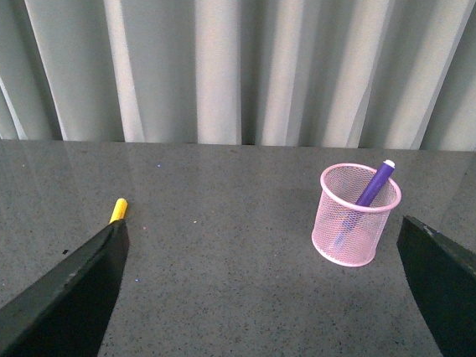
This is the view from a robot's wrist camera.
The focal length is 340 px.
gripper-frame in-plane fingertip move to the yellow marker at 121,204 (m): 0.161 left, then 0.224 down
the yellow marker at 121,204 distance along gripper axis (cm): 30.6
